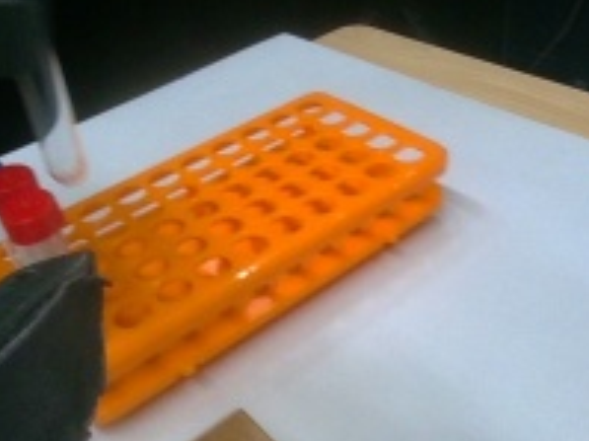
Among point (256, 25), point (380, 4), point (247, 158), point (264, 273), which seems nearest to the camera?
point (264, 273)

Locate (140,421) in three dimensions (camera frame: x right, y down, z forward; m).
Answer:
(-0.073, 0.096, 0.301)

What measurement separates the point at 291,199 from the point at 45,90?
0.16 meters

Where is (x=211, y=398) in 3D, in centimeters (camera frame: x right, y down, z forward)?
(-4.0, 8.6, 30.6)

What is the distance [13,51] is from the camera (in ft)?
0.64

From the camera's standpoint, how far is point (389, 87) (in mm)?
541

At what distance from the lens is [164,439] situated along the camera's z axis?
291 millimetres

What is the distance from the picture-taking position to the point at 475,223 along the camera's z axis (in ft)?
1.27

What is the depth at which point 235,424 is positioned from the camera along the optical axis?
191 millimetres

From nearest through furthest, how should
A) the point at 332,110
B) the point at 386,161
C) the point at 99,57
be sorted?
the point at 386,161, the point at 332,110, the point at 99,57

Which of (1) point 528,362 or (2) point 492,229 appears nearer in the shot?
(1) point 528,362

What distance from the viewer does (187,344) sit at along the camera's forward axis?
0.30 metres

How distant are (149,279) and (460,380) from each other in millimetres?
157

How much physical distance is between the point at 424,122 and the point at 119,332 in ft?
0.97

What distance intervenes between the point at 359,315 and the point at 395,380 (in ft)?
0.15

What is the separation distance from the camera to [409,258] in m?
0.37

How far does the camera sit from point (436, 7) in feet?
5.30

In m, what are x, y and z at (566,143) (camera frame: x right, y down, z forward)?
(0.188, -0.053, 0.441)

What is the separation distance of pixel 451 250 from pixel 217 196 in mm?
137

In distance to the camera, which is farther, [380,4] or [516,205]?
[380,4]

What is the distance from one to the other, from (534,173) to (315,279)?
0.18 metres

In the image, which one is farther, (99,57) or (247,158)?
(99,57)

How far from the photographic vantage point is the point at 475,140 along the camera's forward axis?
45.8 cm
